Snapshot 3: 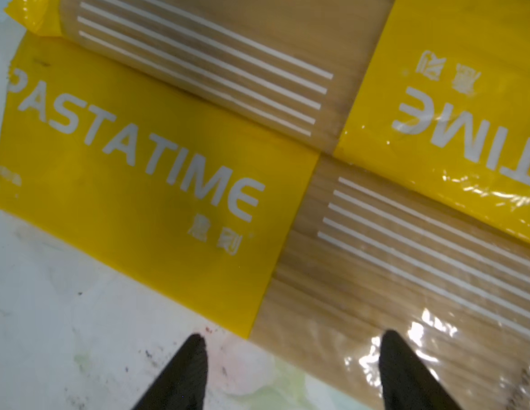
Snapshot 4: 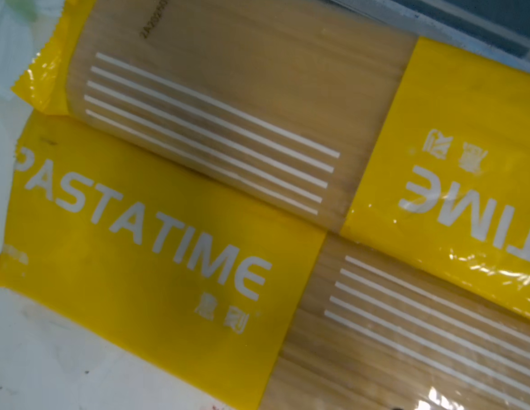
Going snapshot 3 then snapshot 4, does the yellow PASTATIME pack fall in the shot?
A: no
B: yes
B
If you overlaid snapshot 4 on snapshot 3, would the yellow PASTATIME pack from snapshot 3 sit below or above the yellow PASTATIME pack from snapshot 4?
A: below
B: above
B
